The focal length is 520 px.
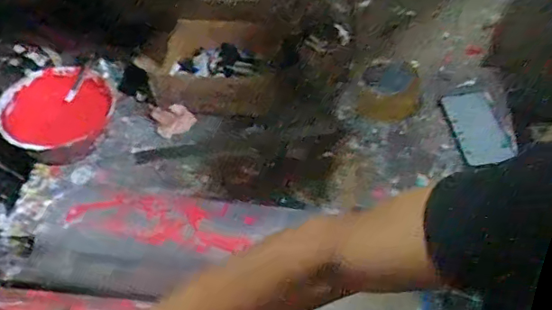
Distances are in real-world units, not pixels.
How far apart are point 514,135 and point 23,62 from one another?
0.806 metres

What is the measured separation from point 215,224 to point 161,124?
0.299 m

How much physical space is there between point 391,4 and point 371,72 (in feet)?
0.406

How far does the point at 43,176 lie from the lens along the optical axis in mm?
814

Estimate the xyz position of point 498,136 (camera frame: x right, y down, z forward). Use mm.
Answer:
(336, -28, 781)

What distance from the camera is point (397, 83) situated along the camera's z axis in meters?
0.915

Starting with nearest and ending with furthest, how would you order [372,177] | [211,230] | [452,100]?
[211,230] < [372,177] < [452,100]

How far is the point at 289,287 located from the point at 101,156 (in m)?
0.491

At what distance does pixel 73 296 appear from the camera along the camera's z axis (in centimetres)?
62.5

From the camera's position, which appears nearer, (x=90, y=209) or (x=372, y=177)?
(x=90, y=209)

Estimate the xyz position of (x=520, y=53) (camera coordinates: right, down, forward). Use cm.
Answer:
(41.6, -17.2, 87.7)

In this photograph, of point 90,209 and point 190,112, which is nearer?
point 90,209

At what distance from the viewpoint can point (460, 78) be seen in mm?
909

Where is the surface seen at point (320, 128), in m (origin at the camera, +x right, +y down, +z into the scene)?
(0.071, -0.042, 0.816)

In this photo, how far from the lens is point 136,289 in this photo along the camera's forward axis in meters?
0.677

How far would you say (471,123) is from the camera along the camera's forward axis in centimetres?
80.5

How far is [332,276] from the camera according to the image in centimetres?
45.7

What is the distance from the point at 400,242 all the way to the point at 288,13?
54.2 cm

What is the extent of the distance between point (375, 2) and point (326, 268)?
53.2 centimetres

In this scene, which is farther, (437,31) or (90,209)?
(437,31)

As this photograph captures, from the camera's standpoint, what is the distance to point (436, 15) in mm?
841

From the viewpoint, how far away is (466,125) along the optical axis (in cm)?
80.5

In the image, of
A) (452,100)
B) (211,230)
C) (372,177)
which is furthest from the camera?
(452,100)
